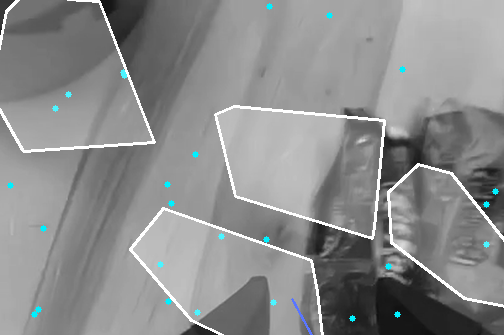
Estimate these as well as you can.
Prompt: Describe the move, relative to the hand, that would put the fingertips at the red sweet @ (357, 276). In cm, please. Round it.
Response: Right by 1 centimetre, then up by 0 centimetres, then forward by 0 centimetres.

